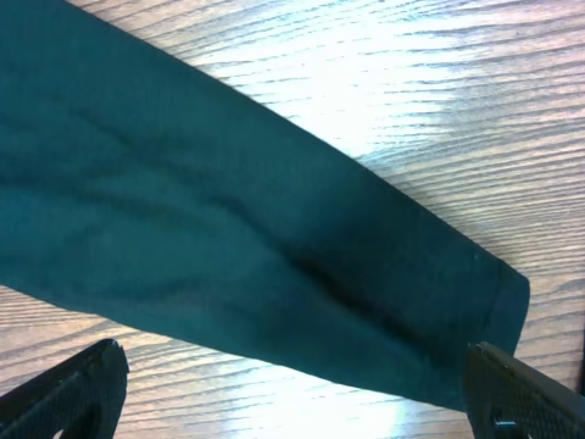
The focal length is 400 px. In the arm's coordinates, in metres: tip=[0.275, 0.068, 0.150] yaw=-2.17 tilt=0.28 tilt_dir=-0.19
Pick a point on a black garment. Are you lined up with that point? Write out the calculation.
Black garment: pixel (116, 188)
Going straight down, the gripper lands at: (322, 230)
Error right in the picture ≈ -0.140 m
Error up in the picture ≈ 0.023 m
Picture right, in the arm's axes = (cos(yaw), sin(yaw)) = (cos(-2.17), sin(-2.17)) = (-0.564, -0.826)
Picture up, in the arm's axes = (-sin(yaw), cos(yaw)) = (0.826, -0.564)
Move = error right × picture right + error up × picture up = -0.140 × (-0.564, -0.826) + 0.023 × (0.826, -0.564) = (0.098, 0.103) m
New position = tip + move = (0.275, 0.068) + (0.098, 0.103) = (0.373, 0.171) m
Distance to move = √(0.098² + 0.103²) = 0.142 m
Lined up (within 0.02 m)? 0.142 ≥ 0.02, so no
